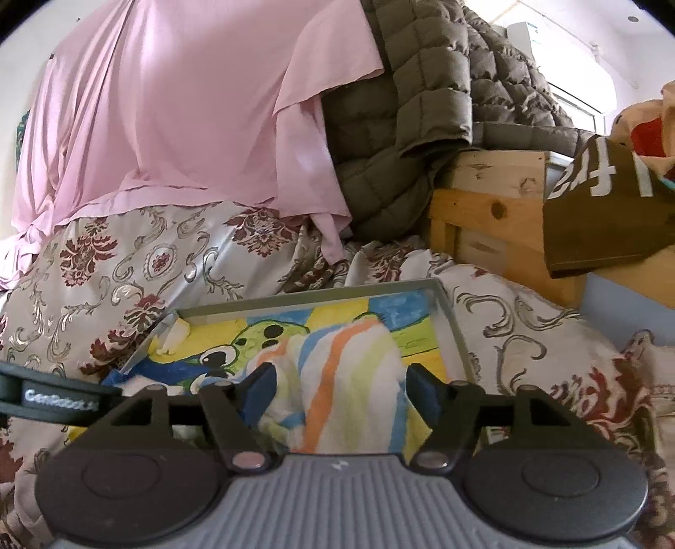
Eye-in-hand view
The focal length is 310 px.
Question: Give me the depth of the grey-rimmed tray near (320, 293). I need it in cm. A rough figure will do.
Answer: around 38cm

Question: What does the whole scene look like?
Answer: A black and grey gripper is in front of a grey-rimmed tray with a colourful cartoon pattern, and a striped cloth is bunched up in the tray. The tray rests on cream fabric with dark red floral patterns. Behind it are a draped plain pink cloth, a dark quilted item and some wooden pieces.

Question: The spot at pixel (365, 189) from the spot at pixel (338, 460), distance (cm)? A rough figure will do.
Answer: around 55cm

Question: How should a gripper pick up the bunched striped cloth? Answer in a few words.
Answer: Pinch a raised fold and lift

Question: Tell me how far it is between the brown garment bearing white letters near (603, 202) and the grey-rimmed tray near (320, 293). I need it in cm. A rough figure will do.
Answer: around 33cm

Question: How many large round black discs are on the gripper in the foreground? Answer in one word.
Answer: Two

